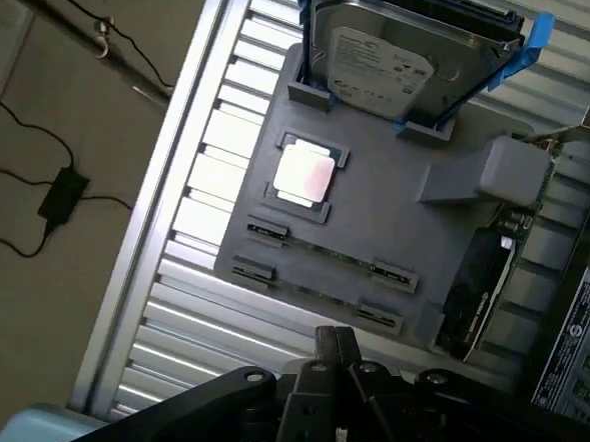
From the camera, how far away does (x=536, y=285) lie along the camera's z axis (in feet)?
1.086

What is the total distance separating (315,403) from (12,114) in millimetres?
1432

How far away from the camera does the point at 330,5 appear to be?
19.0 cm

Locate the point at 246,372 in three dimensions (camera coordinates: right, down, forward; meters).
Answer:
(-0.013, 0.040, 0.105)

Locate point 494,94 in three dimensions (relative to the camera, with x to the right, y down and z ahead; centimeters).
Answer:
(16.8, -10.7, 32.7)

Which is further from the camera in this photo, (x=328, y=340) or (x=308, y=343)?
(x=308, y=343)

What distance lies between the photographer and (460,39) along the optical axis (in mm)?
180

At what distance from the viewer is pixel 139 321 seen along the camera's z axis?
34.3cm

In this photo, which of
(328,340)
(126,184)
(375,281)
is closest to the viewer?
(328,340)

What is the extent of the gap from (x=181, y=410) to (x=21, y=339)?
56.17 inches

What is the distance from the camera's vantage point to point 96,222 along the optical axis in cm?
118.7

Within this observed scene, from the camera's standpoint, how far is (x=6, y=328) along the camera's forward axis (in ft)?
3.977

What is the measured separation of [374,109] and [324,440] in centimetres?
27.3

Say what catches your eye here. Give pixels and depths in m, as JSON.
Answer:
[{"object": "square processor chip", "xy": [306, 171], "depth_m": 0.314}, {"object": "ram", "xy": [329, 255], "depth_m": 0.328}, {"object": "gray holder", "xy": [404, 232], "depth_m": 0.325}, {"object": "hard drive", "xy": [404, 58], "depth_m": 0.214}]

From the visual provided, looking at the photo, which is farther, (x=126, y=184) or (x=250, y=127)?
(x=126, y=184)

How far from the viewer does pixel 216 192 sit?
338 mm

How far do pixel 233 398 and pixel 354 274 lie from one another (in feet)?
0.794

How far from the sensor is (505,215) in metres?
0.267
